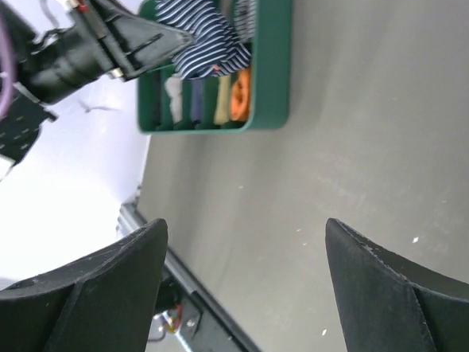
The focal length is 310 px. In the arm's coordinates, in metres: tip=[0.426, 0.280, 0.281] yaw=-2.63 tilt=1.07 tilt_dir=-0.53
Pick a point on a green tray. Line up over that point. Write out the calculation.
Green tray: at (273, 39)
Going straight down, the gripper lands at: (410, 198)
Offset right in the picture ~ -0.152 m
Offset up in the picture ~ 0.201 m
Picture right, in the arm's axes = (cos(yaw), sin(yaw)) = (cos(-2.63), sin(-2.63)) = (-0.872, -0.490)
Picture up, in the arm's axes = (-sin(yaw), cos(yaw)) = (0.490, -0.872)
Move = offset right * picture right + offset up * picture up = -0.152 * (-0.872, -0.490) + 0.201 * (0.490, -0.872) = (0.231, -0.101) m
Target = tip + move = (0.426, 0.280) + (0.231, -0.101) = (0.657, 0.179) m
Distance to move = sqrt(0.231**2 + (-0.101)**2) = 0.252 m
Already lined up (within 0.02 m)? 0.252 >= 0.02, so no
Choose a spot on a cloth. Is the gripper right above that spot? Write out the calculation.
Cloth: at (216, 55)
Going straight down, the gripper lands at: (410, 198)
Offset right in the picture ~ -0.172 m
Offset up in the picture ~ 0.162 m
Picture right, in the arm's axes = (cos(yaw), sin(yaw)) = (cos(-2.63), sin(-2.63)) = (-0.872, -0.490)
Picture up, in the arm's axes = (-sin(yaw), cos(yaw)) = (0.490, -0.872)
Move = offset right * picture right + offset up * picture up = -0.172 * (-0.872, -0.490) + 0.162 * (0.490, -0.872) = (0.229, -0.057) m
Target = tip + move = (0.426, 0.280) + (0.229, -0.057) = (0.655, 0.223) m
Distance to move = sqrt(0.229**2 + (-0.057)**2) = 0.236 m
Lined up (within 0.02 m)? 0.236 >= 0.02, so no
